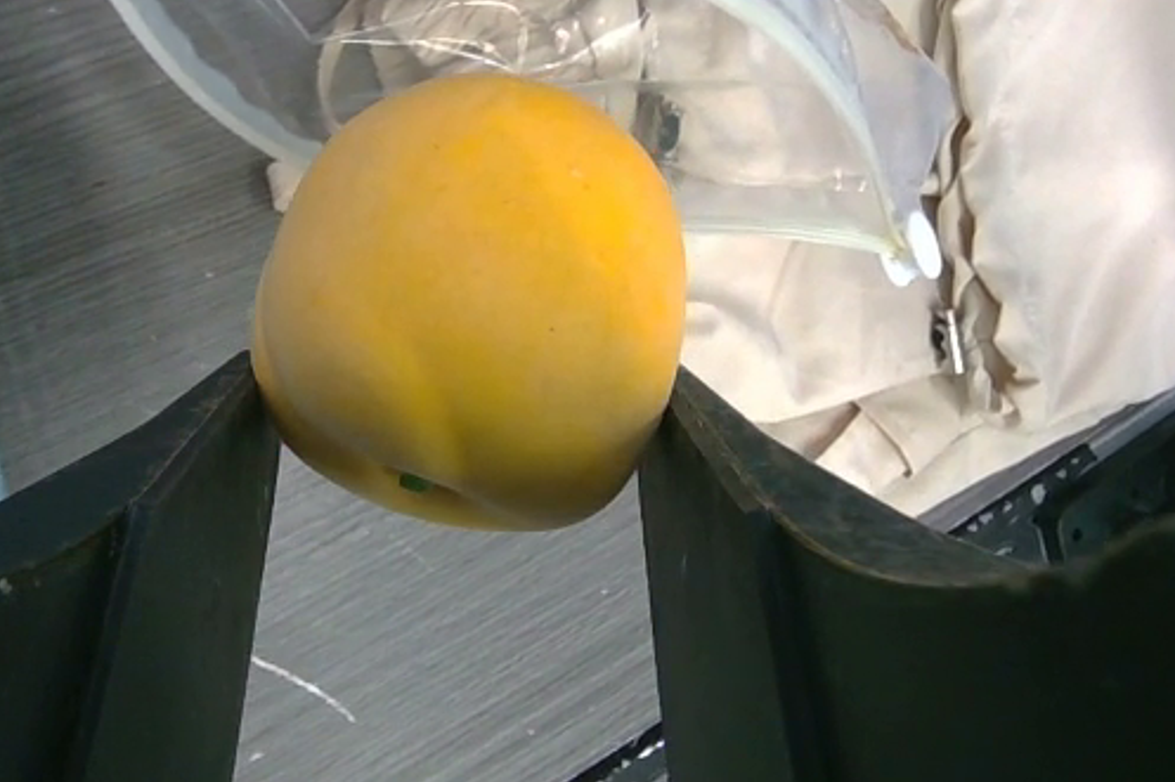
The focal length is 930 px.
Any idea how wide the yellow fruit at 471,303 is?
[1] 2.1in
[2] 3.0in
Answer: 1
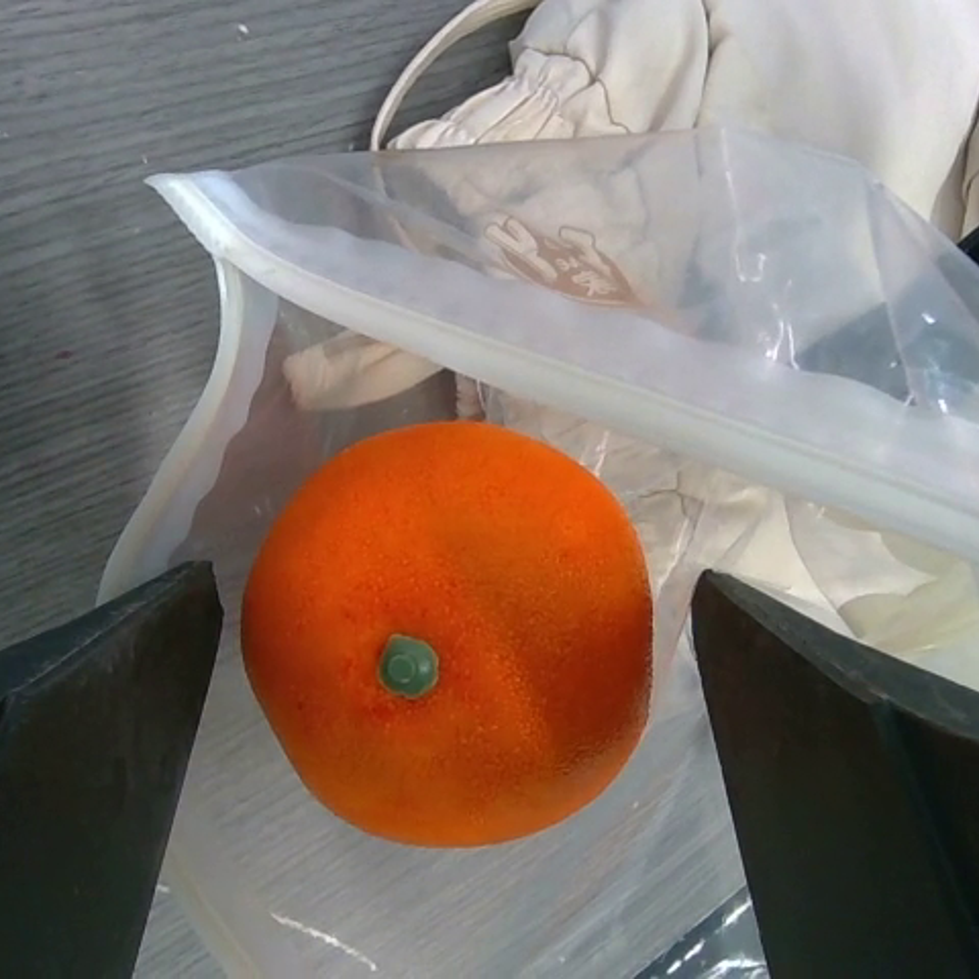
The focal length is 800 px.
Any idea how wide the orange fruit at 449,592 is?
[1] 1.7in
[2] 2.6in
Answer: 2
